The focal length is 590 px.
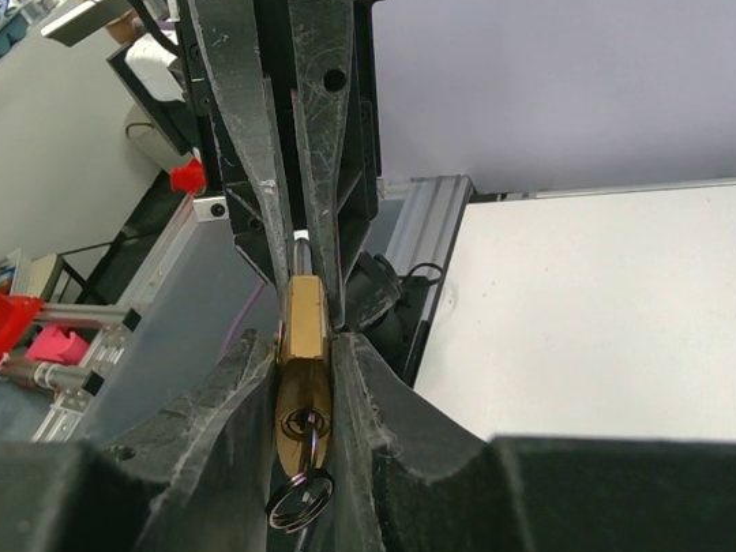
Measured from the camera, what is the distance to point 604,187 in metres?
0.798

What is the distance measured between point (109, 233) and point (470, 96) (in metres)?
2.247

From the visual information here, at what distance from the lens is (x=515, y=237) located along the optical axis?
2.470 feet

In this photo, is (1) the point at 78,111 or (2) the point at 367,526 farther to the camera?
(1) the point at 78,111

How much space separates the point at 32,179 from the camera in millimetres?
2241

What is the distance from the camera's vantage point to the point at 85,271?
7.888 ft

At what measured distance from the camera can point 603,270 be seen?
674 mm

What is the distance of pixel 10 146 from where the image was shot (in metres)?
2.169

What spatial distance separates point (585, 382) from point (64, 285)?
6.281ft

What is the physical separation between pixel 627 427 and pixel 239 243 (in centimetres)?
46.3

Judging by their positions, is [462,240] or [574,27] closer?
[574,27]

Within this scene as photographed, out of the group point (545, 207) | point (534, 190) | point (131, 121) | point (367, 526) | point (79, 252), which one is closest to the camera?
point (367, 526)

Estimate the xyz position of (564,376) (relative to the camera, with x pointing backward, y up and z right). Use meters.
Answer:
(-0.611, -0.101, 0.196)

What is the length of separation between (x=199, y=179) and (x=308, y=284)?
3.284ft

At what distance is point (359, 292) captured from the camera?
0.608 metres

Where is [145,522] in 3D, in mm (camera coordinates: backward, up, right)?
(-35, -15, -14)

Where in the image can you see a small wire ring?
(300, 498)

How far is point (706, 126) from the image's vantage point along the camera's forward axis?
68.9cm
